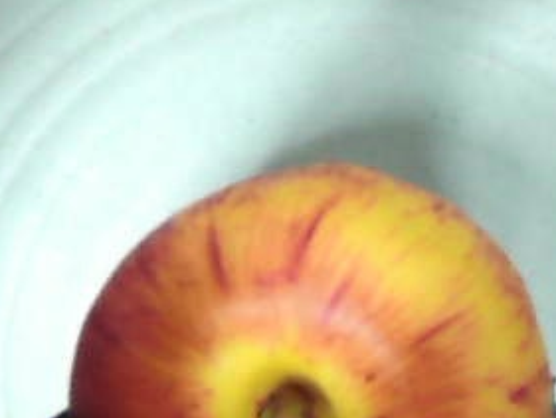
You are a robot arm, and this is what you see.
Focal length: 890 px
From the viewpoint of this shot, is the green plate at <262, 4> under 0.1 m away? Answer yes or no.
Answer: No.
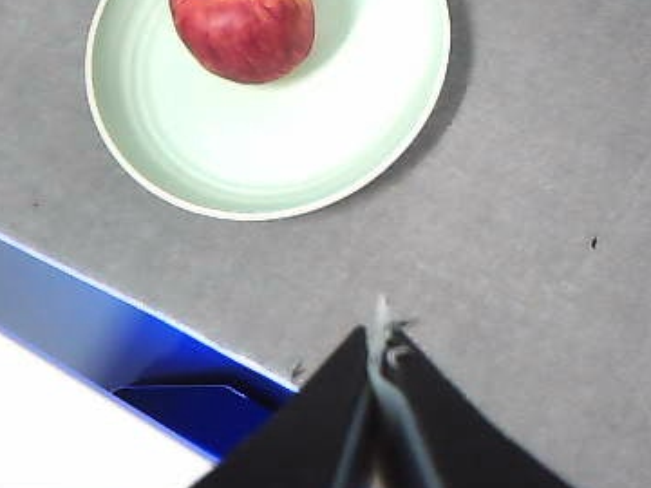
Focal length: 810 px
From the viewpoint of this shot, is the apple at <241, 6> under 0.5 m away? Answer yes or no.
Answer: Yes.
